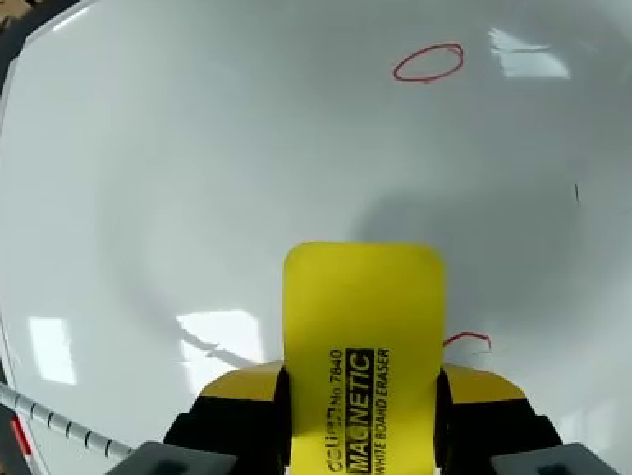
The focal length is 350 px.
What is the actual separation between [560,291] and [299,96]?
176mm

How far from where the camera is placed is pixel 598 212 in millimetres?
148

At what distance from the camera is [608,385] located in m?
0.140

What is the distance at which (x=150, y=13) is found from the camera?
0.639 feet

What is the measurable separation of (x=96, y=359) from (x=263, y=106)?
0.621ft

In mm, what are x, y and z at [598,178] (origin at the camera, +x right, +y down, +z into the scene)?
(161, -32, 148)

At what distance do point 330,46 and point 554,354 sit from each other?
0.696ft

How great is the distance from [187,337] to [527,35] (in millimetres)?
268

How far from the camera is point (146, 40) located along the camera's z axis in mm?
192

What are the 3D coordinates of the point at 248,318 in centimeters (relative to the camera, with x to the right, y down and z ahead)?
(-3.5, 4.1, 17.0)

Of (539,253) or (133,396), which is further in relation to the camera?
(133,396)

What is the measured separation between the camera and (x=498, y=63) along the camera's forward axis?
0.525 ft

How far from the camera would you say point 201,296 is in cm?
17.5

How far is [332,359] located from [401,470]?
0.135 ft

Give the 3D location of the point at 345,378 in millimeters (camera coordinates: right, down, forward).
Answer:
(7, 39, 90)

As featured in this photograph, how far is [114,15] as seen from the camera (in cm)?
20.1

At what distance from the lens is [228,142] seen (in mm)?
178

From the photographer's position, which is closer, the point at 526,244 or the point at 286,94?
the point at 526,244

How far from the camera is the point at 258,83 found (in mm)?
178

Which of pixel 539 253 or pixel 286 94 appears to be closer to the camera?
pixel 539 253
